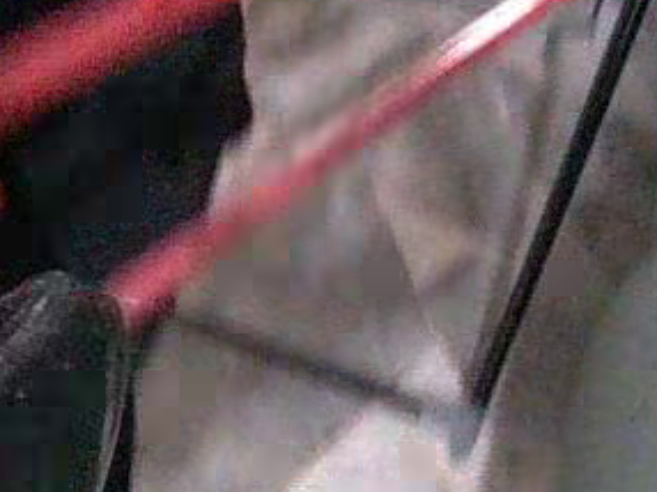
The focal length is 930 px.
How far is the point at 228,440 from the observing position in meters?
0.875

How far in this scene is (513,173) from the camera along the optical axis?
1.067m

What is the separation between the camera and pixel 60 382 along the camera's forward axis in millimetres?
81

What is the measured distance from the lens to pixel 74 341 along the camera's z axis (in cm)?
8.3

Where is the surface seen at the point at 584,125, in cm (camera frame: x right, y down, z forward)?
(19.6, -9.2, 70.1)

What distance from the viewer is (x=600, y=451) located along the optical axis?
1.581 feet

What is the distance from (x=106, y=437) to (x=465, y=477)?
812 mm

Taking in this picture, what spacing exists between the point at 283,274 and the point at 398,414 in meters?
0.191

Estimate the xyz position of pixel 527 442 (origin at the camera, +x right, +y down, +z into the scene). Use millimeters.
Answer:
(192, 189, 887)

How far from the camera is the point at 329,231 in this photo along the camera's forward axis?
1.005 metres

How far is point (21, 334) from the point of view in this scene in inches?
3.12

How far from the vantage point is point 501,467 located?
871 mm

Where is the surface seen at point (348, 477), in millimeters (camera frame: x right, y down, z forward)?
(19, 214, 861)

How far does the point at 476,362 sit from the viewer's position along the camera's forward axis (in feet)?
3.025
